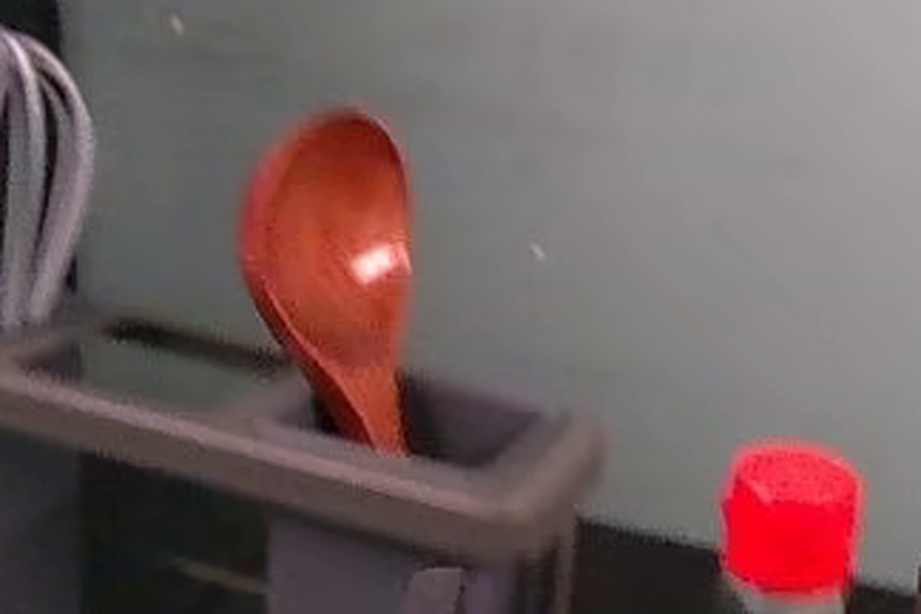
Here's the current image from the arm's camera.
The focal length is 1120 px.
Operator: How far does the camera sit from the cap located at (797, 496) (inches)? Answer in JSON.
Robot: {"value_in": 9.4}
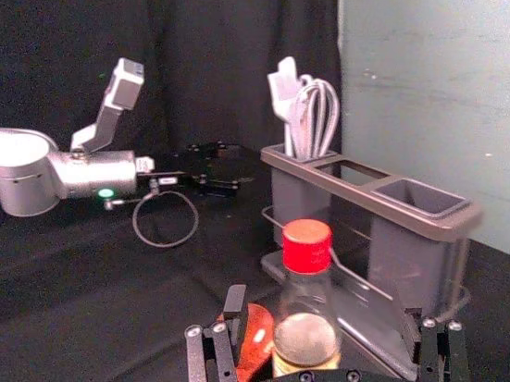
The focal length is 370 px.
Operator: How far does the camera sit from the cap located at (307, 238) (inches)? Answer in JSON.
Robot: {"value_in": 8.7}
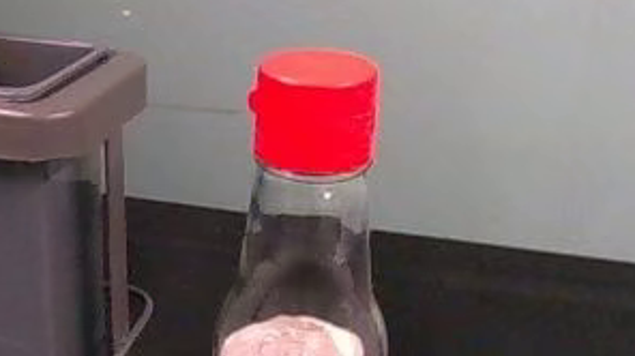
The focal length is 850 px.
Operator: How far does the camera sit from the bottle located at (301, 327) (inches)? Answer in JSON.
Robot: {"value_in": 8.5}
